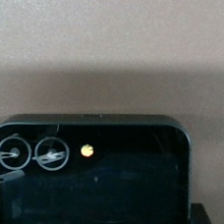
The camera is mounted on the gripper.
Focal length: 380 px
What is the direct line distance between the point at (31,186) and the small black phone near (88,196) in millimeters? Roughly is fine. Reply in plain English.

The point at (31,186) and the small black phone near (88,196) are 20 mm apart.

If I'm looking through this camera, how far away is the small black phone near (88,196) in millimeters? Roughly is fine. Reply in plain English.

The small black phone near (88,196) is at a depth of 137 mm.

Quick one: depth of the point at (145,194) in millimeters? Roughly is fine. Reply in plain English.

From where the picture was taken, the point at (145,194) is about 137 mm away.

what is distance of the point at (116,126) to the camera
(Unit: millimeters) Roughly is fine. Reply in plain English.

The distance from the camera to the point at (116,126) is 133 mm.

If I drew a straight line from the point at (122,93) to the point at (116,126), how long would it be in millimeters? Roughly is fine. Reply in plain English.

Going straight from the point at (122,93) to the point at (116,126) covers 21 mm.

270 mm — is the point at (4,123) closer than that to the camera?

yes

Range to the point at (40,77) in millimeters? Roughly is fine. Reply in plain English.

The camera is separated from the point at (40,77) by 146 mm.

